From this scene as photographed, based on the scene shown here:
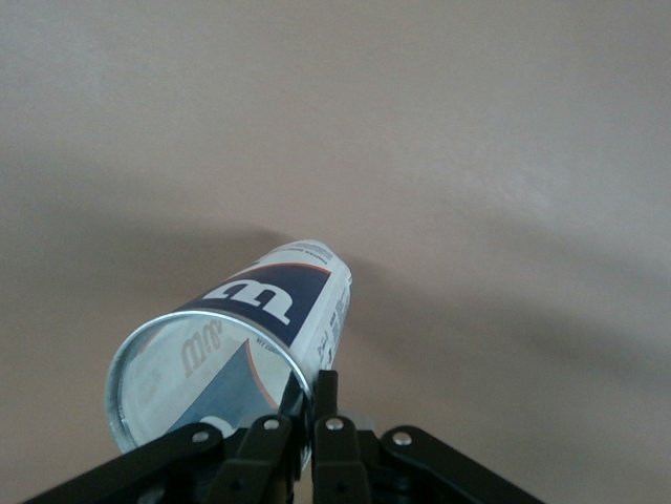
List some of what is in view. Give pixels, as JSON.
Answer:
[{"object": "tennis can", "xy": [246, 336]}]

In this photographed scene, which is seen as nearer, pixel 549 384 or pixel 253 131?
pixel 253 131

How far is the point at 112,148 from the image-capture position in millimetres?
376

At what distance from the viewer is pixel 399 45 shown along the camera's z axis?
37.9cm

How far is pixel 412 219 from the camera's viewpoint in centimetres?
41.1

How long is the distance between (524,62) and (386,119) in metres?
0.14

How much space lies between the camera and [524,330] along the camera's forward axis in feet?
1.46

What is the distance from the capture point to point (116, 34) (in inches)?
14.11

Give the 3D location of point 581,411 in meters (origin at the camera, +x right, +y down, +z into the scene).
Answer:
(0.282, 0.180, 0.469)

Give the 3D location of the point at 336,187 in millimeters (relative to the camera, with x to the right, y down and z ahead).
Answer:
(-3, -68, 399)

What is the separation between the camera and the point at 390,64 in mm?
381

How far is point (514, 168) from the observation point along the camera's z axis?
0.41m

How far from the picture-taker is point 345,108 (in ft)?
1.26

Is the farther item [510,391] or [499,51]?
[510,391]

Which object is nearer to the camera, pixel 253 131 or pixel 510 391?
pixel 253 131

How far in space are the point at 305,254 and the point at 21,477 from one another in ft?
1.43

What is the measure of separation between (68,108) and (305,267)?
1.002 feet

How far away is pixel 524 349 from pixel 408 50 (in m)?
0.33
